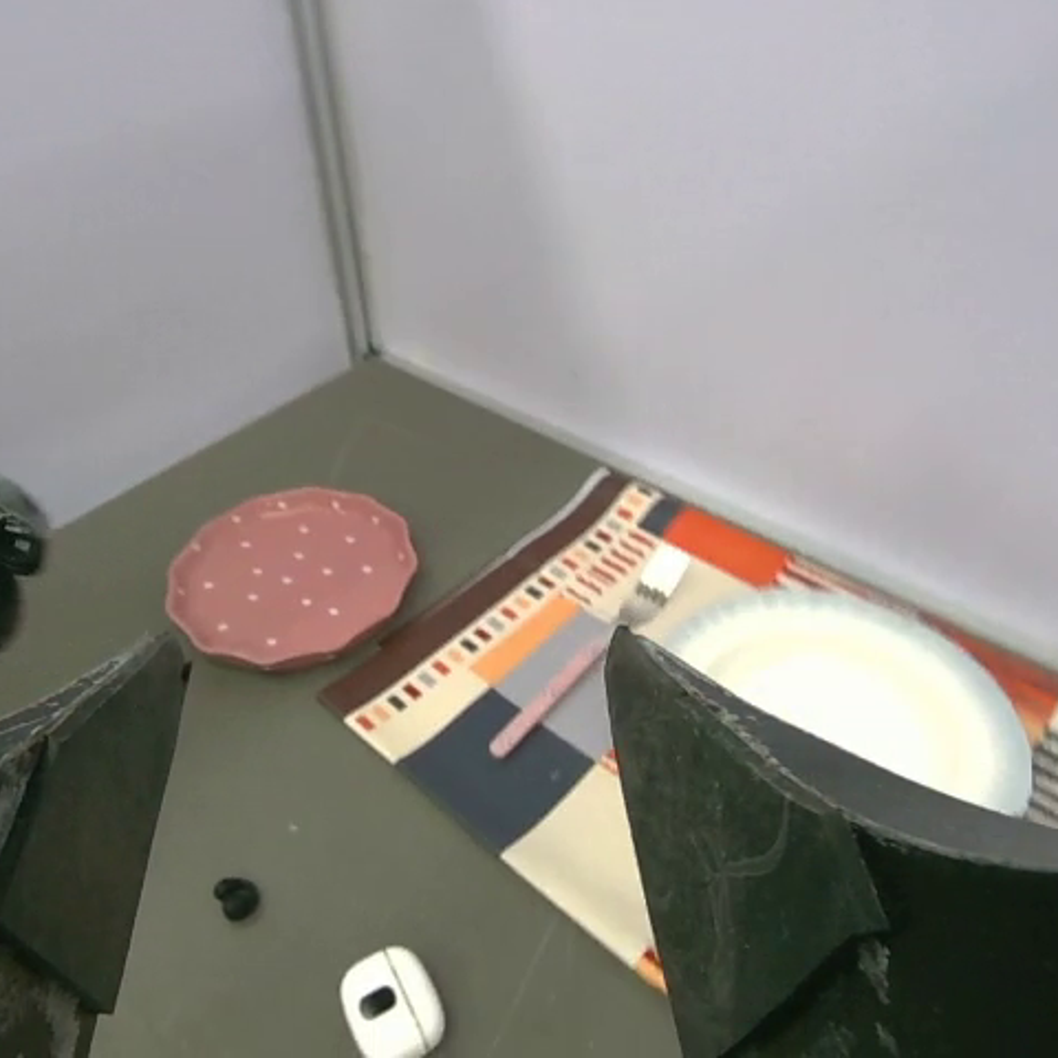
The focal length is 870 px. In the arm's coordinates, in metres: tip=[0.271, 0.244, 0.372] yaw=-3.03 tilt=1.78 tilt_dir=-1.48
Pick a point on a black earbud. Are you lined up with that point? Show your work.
Black earbud: pixel (236, 893)
Going straight down, the gripper lands: below the picture
Gap right in the picture ≈ -0.126 m
Gap up in the picture ≈ 0.158 m
Picture right, in the arm's axes = (cos(yaw), sin(yaw)) = (cos(-3.03), sin(-3.03)) = (-0.994, -0.111)
Picture up, in the arm's axes = (-sin(yaw), cos(yaw)) = (0.111, -0.994)
Move = gap right × picture right + gap up × picture up = -0.126 × (-0.994, -0.111) + 0.158 × (0.111, -0.994) = (0.143, -0.143) m
Target = tip + move = (0.271, 0.244) + (0.143, -0.143) = (0.414, 0.101) m
Distance to move = √(0.143² + (-0.143)²) = 0.202 m
Lined up (within 0.02 m)? 0.202 ≥ 0.02, so no
